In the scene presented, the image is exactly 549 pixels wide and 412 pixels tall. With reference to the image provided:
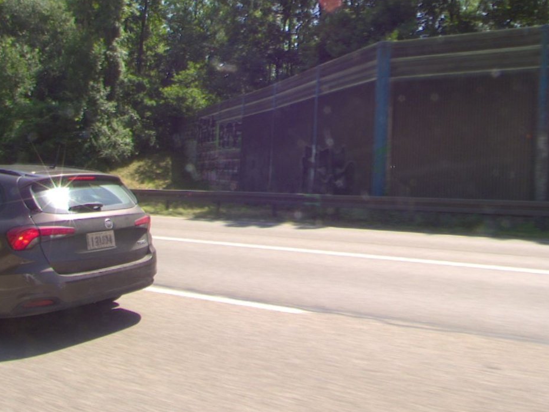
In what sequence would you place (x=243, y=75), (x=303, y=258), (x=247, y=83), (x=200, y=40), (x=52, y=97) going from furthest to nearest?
(x=52, y=97) > (x=200, y=40) > (x=247, y=83) > (x=243, y=75) > (x=303, y=258)

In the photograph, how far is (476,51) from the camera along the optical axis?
14.6 m

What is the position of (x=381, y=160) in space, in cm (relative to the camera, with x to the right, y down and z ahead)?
(297, -121, 1598)

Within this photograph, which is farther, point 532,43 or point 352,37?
point 352,37

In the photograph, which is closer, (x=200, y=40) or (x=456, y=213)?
(x=456, y=213)

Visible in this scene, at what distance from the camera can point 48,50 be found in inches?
1685

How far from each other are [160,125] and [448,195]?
31.5m

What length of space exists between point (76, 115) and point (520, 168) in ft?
85.8

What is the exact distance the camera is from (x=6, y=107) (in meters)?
34.2

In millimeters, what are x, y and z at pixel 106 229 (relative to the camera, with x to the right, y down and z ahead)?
(-1423, 191, 4938)

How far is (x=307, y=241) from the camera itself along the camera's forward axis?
11.8 metres

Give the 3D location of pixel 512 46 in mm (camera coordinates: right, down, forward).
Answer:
(5924, -3815, 14092)

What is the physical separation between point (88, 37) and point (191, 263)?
28.8 metres

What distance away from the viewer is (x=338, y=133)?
1809cm

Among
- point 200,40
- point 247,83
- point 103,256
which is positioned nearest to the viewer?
point 103,256

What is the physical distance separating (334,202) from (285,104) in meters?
8.26

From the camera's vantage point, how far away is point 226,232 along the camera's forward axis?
1315cm

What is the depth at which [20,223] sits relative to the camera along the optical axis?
479cm

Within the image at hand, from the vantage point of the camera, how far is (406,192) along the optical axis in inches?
613

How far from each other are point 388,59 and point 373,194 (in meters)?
3.66

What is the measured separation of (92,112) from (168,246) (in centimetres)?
3216

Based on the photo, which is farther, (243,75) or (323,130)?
(243,75)

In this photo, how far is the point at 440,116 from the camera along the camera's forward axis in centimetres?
1506
